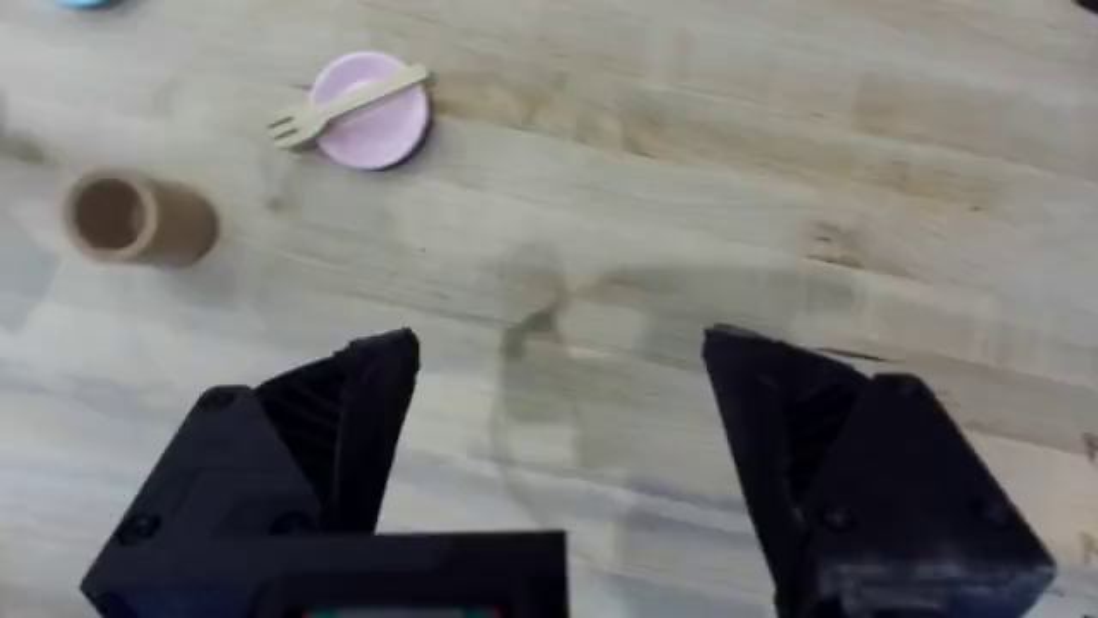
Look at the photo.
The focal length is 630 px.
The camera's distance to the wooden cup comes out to 42 cm.
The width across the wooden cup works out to 5 cm.
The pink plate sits 43 cm from the camera.
